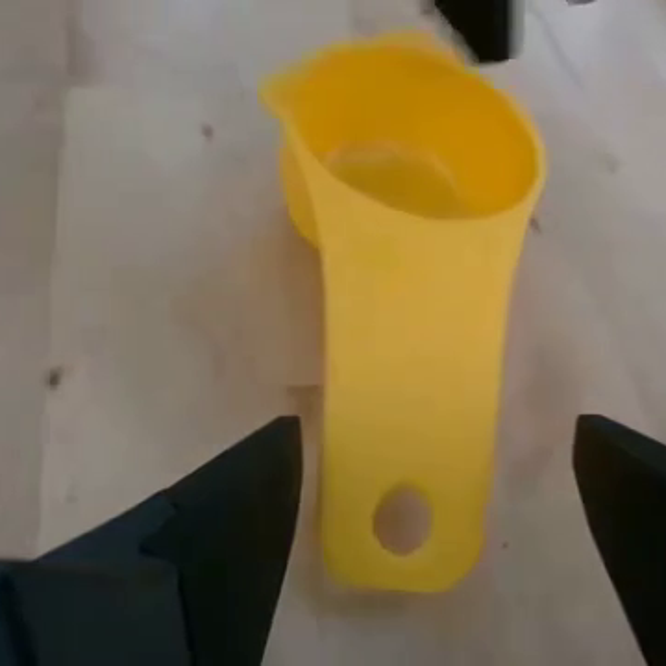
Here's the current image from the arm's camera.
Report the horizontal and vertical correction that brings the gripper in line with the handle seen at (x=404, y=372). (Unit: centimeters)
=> 0.6 cm to the left; 1.2 cm up
